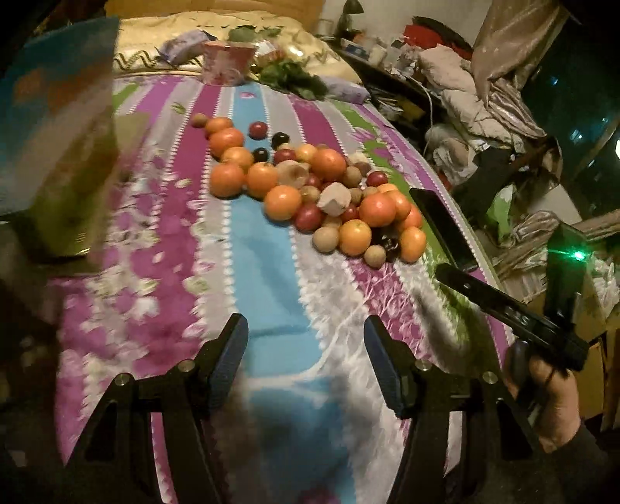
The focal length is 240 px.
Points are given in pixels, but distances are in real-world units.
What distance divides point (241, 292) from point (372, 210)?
0.147 meters

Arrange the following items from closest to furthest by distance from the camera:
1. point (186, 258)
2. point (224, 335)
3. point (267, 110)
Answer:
point (224, 335) → point (186, 258) → point (267, 110)

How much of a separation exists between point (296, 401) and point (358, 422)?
0.170ft

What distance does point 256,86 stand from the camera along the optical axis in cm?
43.9

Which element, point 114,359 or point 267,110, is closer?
point 114,359

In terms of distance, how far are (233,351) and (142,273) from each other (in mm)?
120

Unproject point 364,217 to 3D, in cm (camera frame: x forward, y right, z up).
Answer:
(23.7, 5.6, 4.2)

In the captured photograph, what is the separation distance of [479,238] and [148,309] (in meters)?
1.345

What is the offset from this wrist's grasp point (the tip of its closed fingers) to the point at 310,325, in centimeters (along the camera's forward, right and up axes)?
(5.9, 0.2, -2.0)

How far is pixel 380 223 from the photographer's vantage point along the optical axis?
239 millimetres

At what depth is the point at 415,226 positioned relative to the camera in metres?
0.271

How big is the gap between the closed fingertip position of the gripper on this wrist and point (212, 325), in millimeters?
78

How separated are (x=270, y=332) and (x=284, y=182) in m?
0.151

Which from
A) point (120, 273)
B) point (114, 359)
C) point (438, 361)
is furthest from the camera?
point (438, 361)

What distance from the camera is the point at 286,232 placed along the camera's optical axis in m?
0.235

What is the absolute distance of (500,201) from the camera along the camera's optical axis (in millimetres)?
913

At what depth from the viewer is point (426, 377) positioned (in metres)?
0.067

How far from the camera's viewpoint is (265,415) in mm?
136

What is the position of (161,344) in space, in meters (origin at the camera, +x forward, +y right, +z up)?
(0.139, -0.105, -0.061)

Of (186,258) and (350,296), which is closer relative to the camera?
(186,258)

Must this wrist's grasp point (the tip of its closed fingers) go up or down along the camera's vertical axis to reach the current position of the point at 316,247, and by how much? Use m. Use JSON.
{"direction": "up", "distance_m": 0.046}

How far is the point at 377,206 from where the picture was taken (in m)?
0.230

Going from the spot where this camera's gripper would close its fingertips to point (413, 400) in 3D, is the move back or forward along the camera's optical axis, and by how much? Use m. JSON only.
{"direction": "back", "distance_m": 0.069}

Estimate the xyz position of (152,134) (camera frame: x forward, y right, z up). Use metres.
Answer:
(0.230, -0.203, 0.162)

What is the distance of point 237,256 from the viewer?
0.658ft

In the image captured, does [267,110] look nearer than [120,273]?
No

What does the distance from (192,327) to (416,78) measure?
66.87 inches
